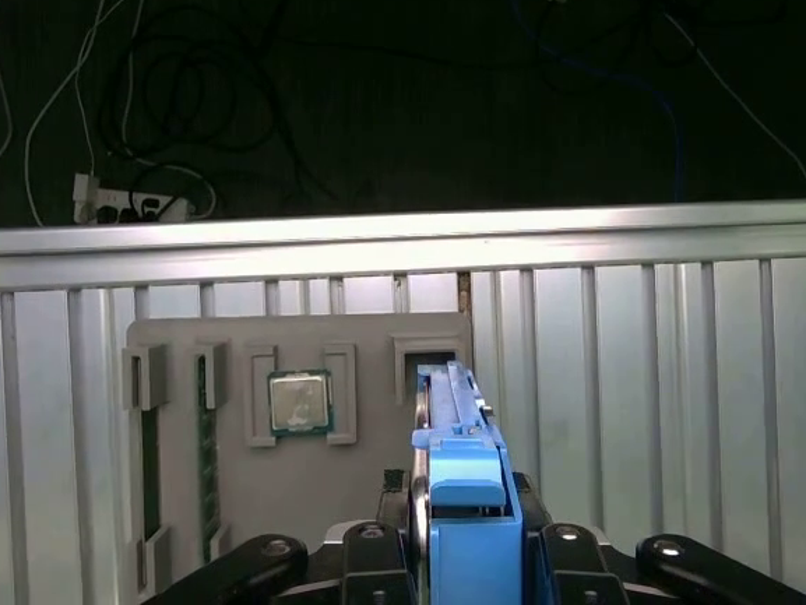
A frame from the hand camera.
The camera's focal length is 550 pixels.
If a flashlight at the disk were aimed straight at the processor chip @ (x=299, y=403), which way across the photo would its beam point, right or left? left
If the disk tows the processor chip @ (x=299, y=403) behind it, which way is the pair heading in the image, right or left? right
